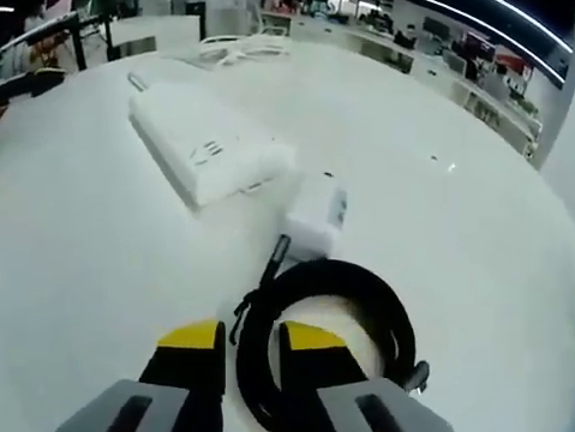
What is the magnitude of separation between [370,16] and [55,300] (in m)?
4.906

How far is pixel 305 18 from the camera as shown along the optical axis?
7.452 ft

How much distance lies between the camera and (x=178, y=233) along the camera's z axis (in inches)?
6.20

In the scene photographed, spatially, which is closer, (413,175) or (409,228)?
(409,228)

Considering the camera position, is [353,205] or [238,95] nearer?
[353,205]

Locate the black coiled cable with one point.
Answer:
(390, 324)

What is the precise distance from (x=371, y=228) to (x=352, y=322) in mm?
79

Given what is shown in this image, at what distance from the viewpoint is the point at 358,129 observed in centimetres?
30.5

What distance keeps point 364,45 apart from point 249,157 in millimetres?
2768

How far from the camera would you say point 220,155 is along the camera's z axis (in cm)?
17.3

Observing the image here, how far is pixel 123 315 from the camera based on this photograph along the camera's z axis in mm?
114

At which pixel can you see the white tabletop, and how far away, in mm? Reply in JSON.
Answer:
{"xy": [88, 250], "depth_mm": 133}

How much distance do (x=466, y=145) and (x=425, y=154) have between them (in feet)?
0.582

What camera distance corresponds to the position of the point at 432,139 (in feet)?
1.127

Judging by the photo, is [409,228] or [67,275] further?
[409,228]

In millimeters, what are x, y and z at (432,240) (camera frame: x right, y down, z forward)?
(126, 21, 192)

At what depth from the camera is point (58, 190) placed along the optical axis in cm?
16.2

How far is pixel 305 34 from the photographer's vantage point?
2319 millimetres

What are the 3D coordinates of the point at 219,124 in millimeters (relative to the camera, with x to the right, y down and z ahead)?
(-57, -79, 201)
